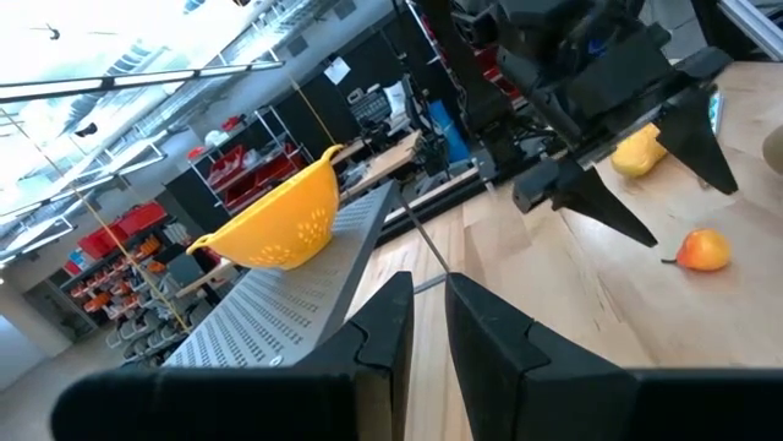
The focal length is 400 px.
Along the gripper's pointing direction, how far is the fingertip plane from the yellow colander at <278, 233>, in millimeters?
240 mm
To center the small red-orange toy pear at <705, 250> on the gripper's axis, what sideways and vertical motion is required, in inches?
Right 8.9 in, down 2.6 in
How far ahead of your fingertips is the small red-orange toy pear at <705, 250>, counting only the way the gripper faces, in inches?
7.1 in
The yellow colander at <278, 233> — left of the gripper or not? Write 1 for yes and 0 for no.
1
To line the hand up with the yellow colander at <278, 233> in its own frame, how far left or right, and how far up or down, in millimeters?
Left 117 mm, down 76 mm
